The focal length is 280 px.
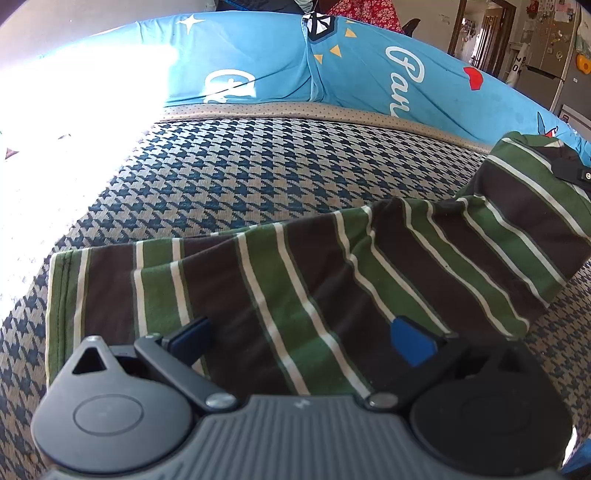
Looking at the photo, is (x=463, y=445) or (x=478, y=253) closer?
(x=463, y=445)

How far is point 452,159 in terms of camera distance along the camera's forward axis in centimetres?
37.0

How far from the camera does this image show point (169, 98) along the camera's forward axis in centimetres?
35.0

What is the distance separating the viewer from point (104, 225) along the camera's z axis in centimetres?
20.0

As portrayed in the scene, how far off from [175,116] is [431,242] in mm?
374

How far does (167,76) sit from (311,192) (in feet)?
1.053

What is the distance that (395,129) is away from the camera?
41.0 centimetres

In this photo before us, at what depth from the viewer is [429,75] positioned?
15.20 inches

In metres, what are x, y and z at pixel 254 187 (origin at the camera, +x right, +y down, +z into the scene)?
(-0.045, -0.064, 0.254)

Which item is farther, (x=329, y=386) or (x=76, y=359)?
(x=329, y=386)

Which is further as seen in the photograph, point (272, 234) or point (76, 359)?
point (272, 234)

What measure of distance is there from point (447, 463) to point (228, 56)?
478 millimetres

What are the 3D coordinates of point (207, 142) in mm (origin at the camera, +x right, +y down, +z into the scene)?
(-115, -136, 300)

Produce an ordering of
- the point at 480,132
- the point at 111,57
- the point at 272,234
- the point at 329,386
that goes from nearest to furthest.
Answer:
1. the point at 329,386
2. the point at 272,234
3. the point at 111,57
4. the point at 480,132

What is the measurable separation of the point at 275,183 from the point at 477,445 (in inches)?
10.07

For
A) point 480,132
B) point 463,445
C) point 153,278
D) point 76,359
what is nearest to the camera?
point 463,445

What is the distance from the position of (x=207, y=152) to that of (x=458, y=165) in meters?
0.358

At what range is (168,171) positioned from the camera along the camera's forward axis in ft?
0.844

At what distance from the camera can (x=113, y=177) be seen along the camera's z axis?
9.55 inches

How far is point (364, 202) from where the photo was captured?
0.263 metres

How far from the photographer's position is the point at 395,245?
0.710 feet

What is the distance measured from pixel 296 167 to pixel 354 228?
0.107 m

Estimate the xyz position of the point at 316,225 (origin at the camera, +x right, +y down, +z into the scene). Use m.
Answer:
(0.011, -0.022, 0.212)
